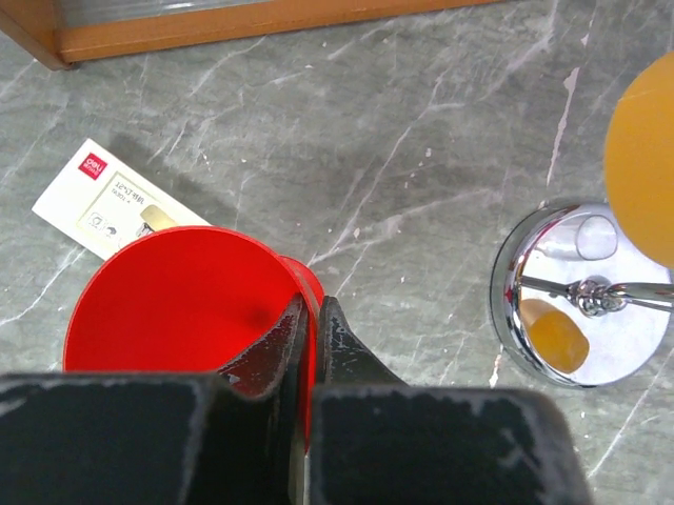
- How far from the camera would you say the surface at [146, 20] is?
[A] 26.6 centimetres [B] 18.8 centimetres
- [A]
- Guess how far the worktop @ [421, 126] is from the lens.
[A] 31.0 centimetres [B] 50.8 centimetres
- [A]
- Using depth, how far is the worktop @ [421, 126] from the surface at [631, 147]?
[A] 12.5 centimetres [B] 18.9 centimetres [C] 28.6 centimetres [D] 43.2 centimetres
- [B]
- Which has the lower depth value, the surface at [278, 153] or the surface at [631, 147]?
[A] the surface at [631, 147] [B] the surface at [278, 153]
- [A]
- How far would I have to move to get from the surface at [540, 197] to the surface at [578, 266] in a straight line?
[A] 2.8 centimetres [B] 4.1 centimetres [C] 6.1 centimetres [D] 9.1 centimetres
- [C]
